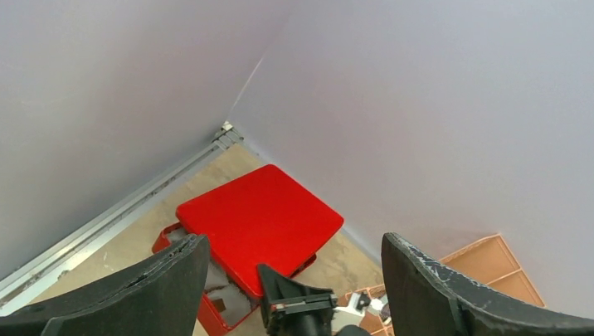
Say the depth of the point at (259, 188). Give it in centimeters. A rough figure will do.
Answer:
About 67 centimeters.
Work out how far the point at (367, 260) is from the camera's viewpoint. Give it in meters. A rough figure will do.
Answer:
About 0.89 meters.
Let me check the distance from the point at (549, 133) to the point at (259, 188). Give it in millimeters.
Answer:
About 532 millimeters.
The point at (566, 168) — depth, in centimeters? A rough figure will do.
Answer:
About 63 centimeters.
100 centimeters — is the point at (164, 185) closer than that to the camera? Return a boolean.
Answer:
True
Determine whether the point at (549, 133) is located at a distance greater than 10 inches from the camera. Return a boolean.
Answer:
True
